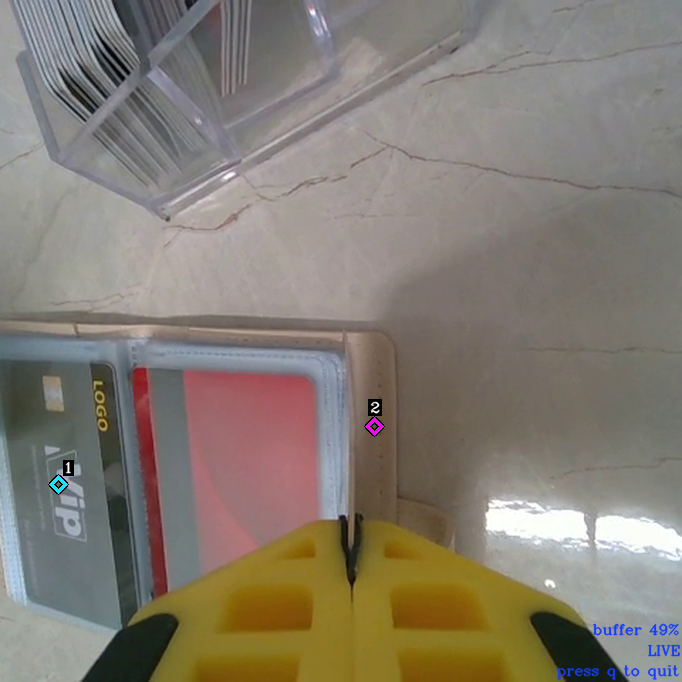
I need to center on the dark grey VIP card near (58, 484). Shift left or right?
Left

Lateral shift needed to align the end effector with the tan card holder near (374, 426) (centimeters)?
Right: 0.6 centimeters

